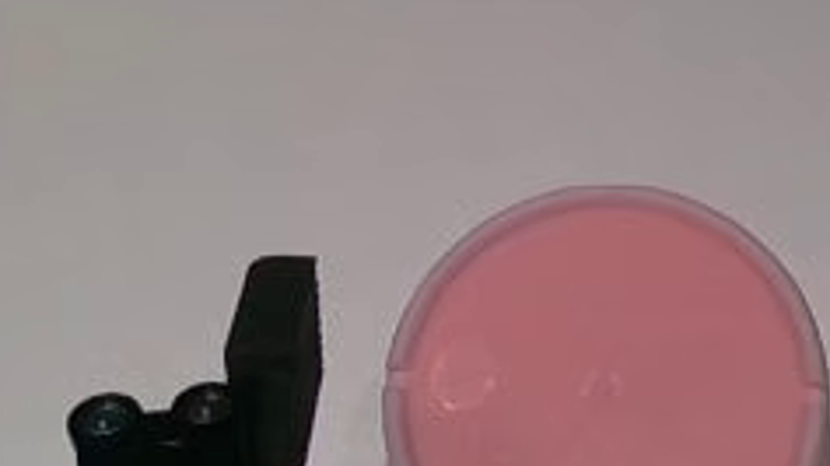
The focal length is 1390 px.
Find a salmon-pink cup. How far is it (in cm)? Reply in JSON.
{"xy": [607, 380], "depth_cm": 16.4}
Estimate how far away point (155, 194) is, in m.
0.280
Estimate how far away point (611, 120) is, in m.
0.274
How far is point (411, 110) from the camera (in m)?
0.281
